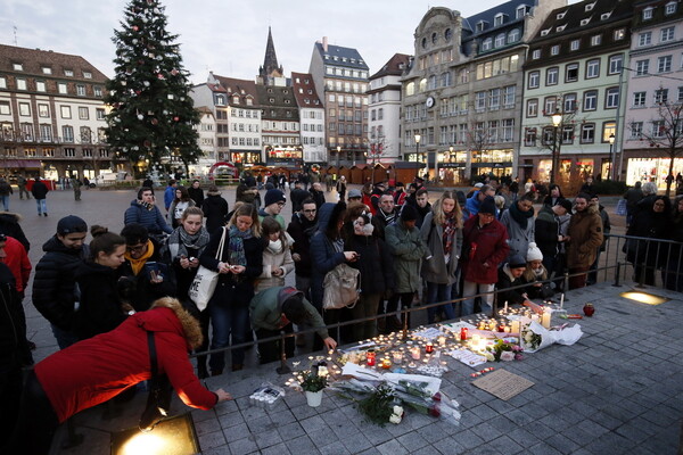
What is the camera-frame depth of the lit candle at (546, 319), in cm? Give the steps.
Edges: (547, 308), (545, 328)
Physical size across the line of sight ≈ 27.7 cm
Apparent size = sqrt((547 - 545)^2 + (328 - 308)^2) = 20 px
Focal length ≈ 400 px
Depth = focal length * physical size / apparent size = 400 * 27.7 / 20 = 554.0 cm
